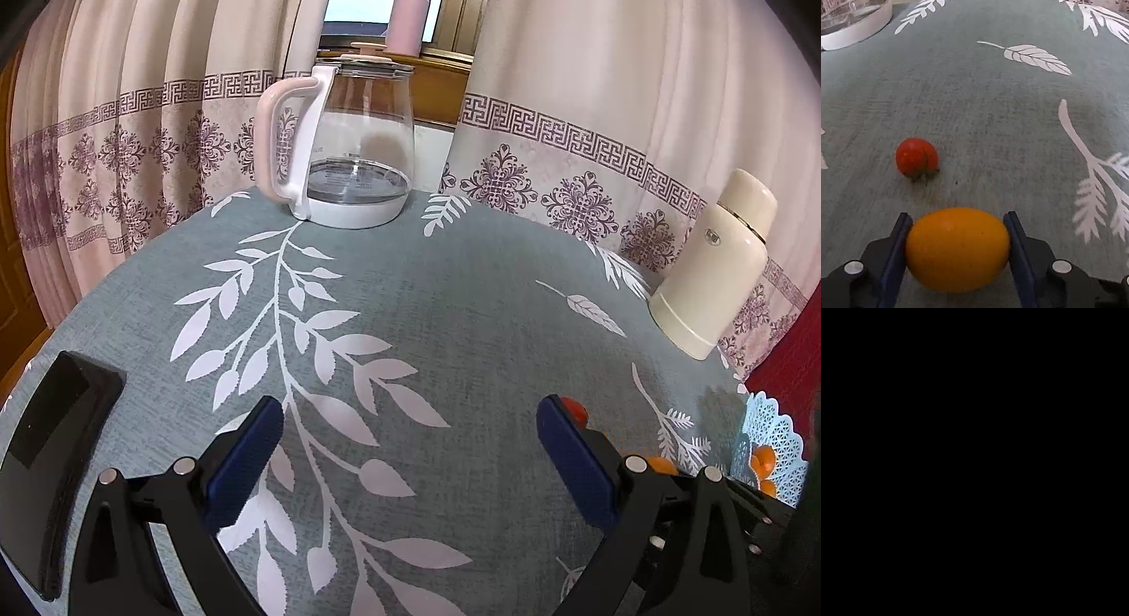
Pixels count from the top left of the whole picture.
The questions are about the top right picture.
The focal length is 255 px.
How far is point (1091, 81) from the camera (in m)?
0.203
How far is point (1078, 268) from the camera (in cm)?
7.0
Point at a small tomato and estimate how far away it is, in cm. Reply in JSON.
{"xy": [917, 157], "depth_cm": 15.3}
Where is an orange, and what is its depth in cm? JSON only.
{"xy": [958, 250], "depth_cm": 9.0}
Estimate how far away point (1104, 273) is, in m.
0.107
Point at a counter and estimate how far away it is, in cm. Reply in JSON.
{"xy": [1001, 112], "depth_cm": 19.0}
